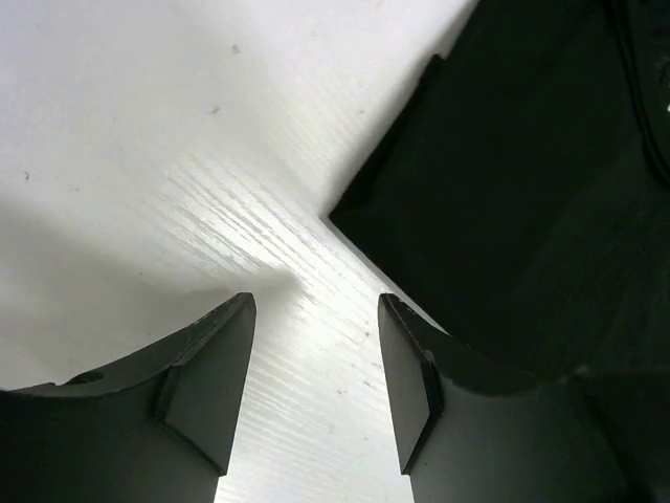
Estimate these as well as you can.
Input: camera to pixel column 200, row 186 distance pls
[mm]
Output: It's roughly 146 millimetres from the lens.
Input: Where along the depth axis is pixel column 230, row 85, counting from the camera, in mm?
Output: About 148 millimetres from the camera.
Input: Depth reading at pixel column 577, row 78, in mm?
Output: 266 millimetres or so.
